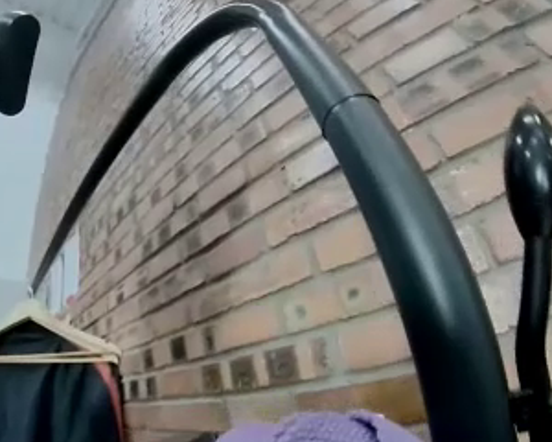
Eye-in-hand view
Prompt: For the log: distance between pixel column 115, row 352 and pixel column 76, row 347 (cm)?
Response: Roughly 10.3 cm.

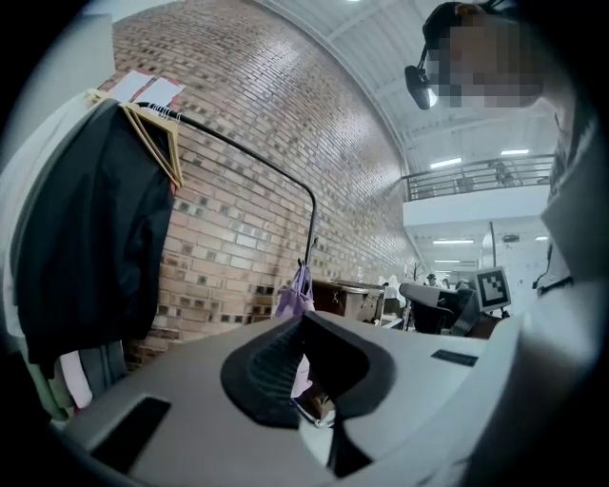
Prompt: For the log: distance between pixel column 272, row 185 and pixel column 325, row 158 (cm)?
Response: Roughly 70.7 cm.

